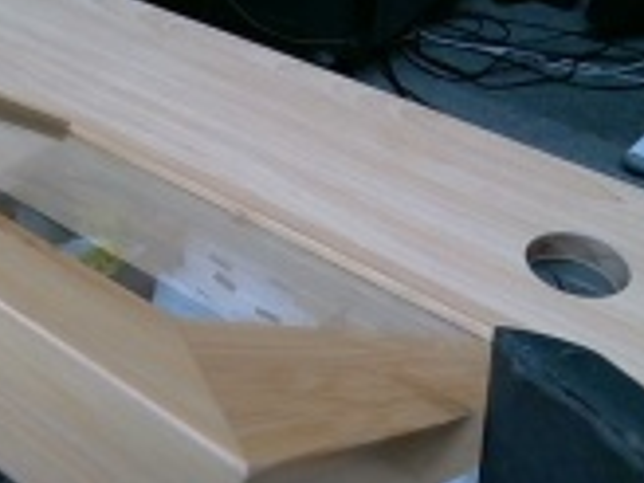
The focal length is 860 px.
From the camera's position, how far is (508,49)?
2.15 meters

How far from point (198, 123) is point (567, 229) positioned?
0.703ft

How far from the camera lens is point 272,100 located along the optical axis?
1.775 feet

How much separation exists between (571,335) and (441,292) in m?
0.06

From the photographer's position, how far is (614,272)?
1.467ft

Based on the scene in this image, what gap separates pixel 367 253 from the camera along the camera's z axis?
43.4cm

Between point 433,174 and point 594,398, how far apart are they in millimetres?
413

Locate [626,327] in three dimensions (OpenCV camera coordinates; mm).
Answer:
(137, 41, 409)

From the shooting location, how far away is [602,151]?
1847mm

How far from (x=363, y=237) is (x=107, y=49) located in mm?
247

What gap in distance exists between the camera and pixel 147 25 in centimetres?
60.7

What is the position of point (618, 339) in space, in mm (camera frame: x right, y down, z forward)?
(131, 45, 402)

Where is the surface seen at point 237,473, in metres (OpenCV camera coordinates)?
(-0.006, 0.016, 0.057)

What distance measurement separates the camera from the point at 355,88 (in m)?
0.56

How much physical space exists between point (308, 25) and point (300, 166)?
1.41 meters

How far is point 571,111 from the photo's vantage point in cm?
196.8

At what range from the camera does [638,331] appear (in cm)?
40.8
